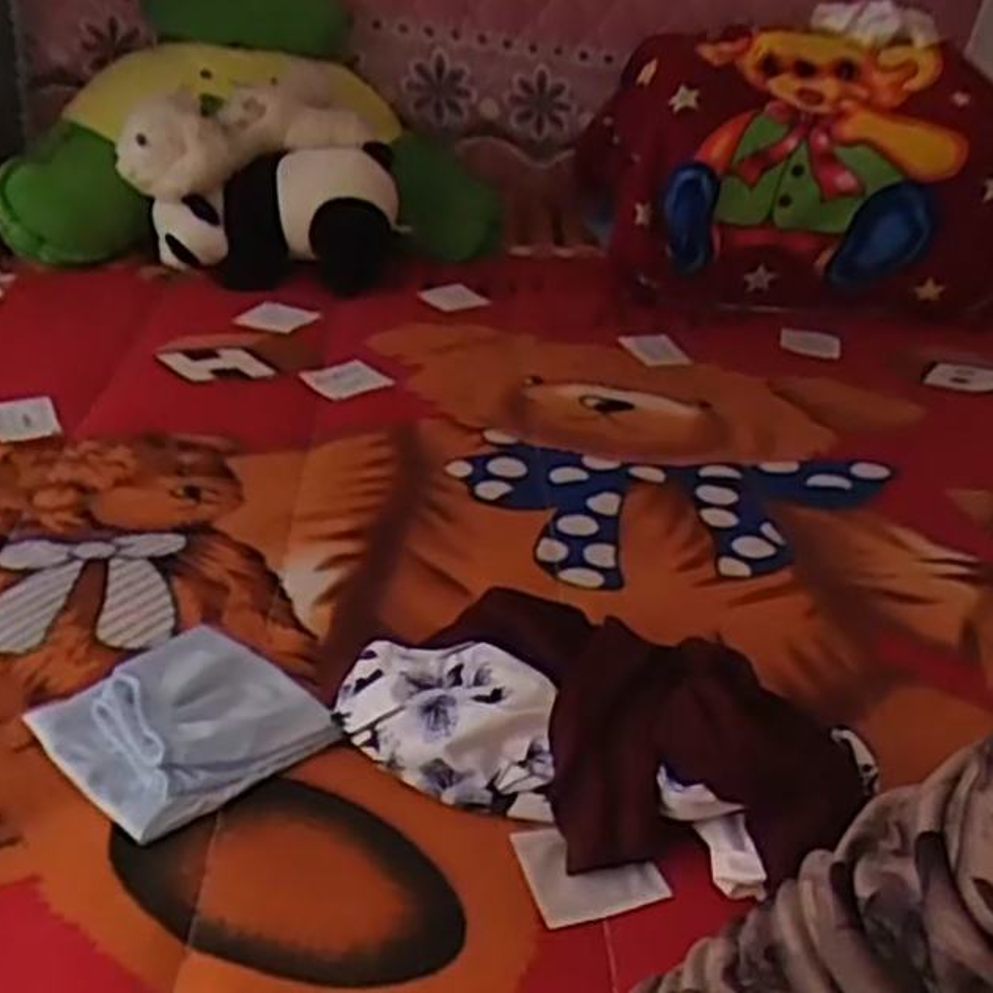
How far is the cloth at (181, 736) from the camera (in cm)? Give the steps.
Endpoints: (73, 784), (289, 675)
Physical size ~ 16.2 cm
Size in pixels = sqrt((289 - 73)**2 + (784 - 675)**2) = 242 px
Focal length ~ 1100 px
Depth = focal length * physical size / size in pixels = 1100 * 16.2 / 242 = 73.6 cm
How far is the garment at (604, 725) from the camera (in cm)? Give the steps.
Endpoints: (345, 677), (860, 811)
Physical size ~ 35.9 cm
Size in pixels = sqrt((860 - 345)**2 + (811 - 677)**2) = 532 px
Depth = focal length * physical size / size in pixels = 1100 * 35.9 / 532 = 74.2 cm
